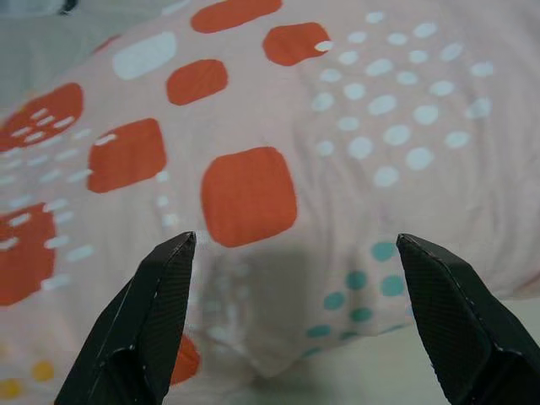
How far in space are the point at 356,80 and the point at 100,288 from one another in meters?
0.197

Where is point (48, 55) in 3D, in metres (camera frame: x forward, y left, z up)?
(0.601, 0.394, 0.247)

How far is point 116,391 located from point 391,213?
16.5 cm

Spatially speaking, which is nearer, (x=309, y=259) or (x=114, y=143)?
(x=309, y=259)

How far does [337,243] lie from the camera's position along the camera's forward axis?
0.194 m

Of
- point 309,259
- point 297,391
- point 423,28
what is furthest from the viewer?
point 297,391

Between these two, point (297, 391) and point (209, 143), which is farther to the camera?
point (297, 391)

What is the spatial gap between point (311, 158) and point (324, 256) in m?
0.057

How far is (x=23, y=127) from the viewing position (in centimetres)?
26.5

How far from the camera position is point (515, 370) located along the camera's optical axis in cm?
6.4

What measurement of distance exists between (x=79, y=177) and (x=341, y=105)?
173 millimetres

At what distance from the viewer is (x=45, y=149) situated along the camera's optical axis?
9.52 inches

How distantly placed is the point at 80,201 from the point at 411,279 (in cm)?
19.5

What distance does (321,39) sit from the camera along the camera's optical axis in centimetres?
23.0

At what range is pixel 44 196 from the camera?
0.724 ft

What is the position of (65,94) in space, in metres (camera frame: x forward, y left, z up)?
(0.268, 0.162, 0.079)

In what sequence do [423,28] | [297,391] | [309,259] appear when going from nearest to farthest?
1. [309,259]
2. [423,28]
3. [297,391]

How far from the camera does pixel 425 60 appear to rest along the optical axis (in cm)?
21.0

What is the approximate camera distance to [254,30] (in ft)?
0.805

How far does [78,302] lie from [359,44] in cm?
23.6

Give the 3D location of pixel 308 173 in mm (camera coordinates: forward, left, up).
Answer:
(198, -22, 12)

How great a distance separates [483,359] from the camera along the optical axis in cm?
6.7
